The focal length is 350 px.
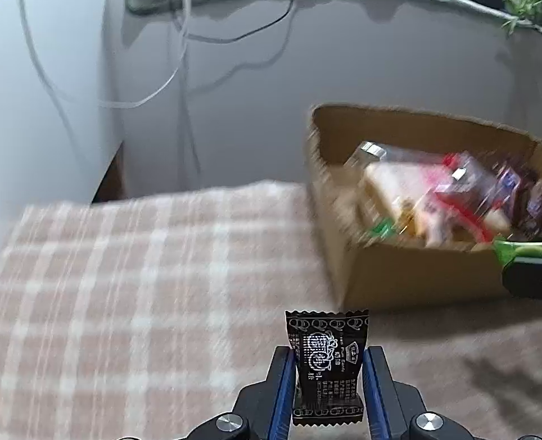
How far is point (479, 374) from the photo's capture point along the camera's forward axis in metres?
0.163

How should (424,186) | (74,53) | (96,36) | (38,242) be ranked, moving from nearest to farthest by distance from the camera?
(424,186)
(38,242)
(74,53)
(96,36)

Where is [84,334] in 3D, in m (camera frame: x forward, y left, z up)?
(0.188, 0.121, -0.066)

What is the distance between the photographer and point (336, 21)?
1.829 ft

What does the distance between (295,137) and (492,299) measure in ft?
1.857

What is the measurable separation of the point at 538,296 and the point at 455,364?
0.262 feet

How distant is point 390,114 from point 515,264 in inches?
7.96

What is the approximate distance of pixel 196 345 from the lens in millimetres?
185

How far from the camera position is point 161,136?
67.8 cm

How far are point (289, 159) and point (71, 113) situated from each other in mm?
455

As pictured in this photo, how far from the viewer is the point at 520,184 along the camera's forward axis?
0.679 ft

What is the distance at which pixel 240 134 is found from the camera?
0.694 meters

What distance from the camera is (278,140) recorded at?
2.330ft

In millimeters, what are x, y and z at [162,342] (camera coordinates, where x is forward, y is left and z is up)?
(186, 65, -68)

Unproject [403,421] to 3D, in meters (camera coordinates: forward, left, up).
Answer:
(0.070, -0.032, -0.050)

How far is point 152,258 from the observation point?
0.235 metres

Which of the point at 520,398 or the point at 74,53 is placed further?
the point at 74,53

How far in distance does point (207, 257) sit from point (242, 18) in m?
0.496

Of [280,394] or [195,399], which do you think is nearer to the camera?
[280,394]

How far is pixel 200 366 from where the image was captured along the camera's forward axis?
17.5 centimetres

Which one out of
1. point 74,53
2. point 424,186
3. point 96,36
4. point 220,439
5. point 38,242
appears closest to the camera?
point 220,439

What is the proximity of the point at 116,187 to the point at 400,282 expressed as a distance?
27.34 inches

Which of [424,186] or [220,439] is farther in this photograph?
[424,186]
